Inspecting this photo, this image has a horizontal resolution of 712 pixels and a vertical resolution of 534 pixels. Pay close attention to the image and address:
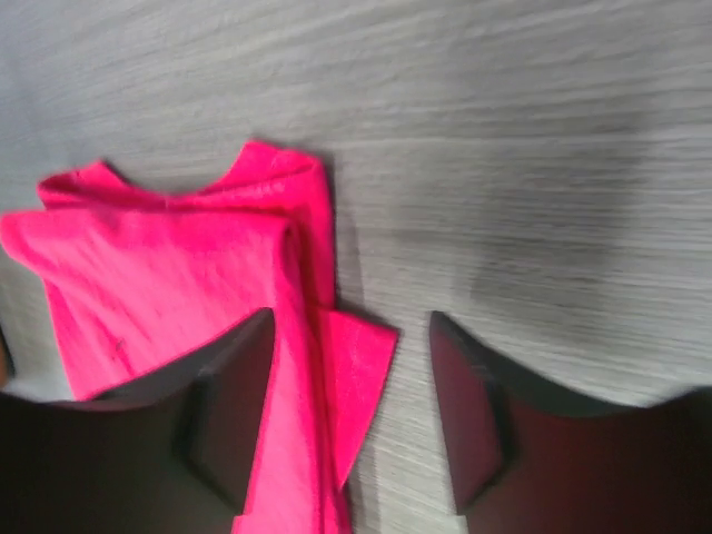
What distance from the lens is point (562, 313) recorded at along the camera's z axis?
0.140m

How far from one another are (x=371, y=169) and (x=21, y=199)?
342mm

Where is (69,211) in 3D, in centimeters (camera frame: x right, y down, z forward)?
(-16.7, -3.2, 25.0)

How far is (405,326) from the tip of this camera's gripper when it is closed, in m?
0.036

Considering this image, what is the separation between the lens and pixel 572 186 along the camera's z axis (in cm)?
12.7

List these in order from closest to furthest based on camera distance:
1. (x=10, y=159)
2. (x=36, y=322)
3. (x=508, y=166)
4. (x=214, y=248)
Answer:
(x=508, y=166), (x=214, y=248), (x=10, y=159), (x=36, y=322)

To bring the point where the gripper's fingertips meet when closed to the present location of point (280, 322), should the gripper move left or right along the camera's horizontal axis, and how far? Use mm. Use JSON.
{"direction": "left", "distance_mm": 30}

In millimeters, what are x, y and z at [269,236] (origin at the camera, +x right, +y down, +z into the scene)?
(-36, -12, 178)

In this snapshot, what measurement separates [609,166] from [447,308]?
0.234 ft

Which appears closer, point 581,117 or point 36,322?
point 581,117

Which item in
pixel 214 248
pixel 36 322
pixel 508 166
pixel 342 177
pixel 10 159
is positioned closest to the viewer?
pixel 508 166

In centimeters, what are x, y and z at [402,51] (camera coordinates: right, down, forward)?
(1.5, -7.1, 14.3)

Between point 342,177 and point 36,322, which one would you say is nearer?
point 342,177

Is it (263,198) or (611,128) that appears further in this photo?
(263,198)

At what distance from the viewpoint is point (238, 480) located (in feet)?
0.336

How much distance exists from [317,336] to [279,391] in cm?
3.1

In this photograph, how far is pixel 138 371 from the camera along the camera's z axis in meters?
0.275

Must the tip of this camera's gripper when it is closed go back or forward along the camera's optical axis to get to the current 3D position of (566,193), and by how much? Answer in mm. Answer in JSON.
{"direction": "back", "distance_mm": 21}

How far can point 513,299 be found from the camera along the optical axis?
0.486ft

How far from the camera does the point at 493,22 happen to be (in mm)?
126

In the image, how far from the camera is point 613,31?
0.111m

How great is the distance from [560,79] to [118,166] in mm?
244

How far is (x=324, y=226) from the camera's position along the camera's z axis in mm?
178

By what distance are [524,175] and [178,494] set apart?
0.122 metres

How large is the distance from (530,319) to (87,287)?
251mm

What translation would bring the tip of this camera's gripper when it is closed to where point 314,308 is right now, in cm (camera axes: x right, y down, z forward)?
(-1.6, 0.1, 4.2)

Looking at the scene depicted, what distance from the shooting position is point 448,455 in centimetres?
11.2
